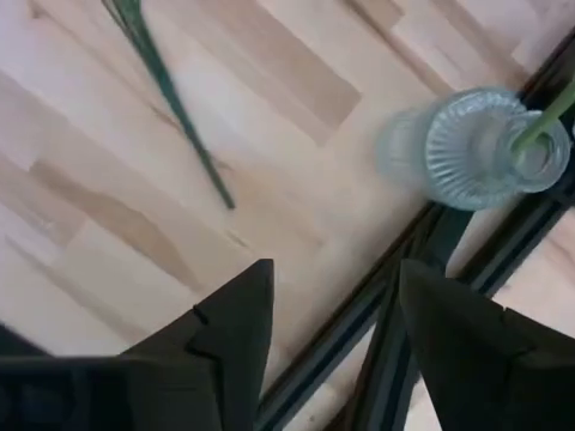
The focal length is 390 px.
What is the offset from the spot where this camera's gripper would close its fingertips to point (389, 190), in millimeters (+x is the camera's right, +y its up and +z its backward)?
(58, 36, -173)

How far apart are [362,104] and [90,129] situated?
0.620 feet

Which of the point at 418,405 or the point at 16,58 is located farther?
the point at 418,405

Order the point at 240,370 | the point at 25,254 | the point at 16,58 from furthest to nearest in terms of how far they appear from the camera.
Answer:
the point at 25,254
the point at 16,58
the point at 240,370

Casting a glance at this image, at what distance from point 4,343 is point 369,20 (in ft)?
1.17

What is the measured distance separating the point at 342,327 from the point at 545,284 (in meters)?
0.16

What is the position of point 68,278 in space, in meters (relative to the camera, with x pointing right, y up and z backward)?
(-0.160, -0.046, -0.293)

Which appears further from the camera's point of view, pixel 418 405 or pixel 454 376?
pixel 418 405

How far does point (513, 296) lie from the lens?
292mm

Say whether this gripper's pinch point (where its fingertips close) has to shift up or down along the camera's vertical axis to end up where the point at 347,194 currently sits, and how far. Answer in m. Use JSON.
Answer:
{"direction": "up", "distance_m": 0.033}

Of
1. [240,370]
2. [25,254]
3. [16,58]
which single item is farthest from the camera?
[25,254]

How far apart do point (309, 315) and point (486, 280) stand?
135 millimetres

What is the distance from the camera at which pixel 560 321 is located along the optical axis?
29.9cm

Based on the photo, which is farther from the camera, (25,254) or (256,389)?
(25,254)

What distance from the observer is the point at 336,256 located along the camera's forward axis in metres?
0.29

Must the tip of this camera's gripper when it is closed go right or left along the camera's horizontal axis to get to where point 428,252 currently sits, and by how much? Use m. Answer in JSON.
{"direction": "right", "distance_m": 0.076}

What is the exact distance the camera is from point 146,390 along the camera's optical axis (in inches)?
1.45

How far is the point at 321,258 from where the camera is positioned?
0.29 meters

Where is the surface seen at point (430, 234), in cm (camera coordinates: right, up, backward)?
(9.5, -1.2, -25.3)

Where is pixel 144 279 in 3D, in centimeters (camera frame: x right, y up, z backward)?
(-10.6, -4.8, -29.7)

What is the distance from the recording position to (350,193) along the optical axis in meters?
0.28

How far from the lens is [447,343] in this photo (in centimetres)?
7.8

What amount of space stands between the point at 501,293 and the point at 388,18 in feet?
0.72

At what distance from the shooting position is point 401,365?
22.9 centimetres

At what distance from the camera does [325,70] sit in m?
0.27

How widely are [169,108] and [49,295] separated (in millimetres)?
165

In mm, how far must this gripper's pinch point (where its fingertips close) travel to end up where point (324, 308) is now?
202
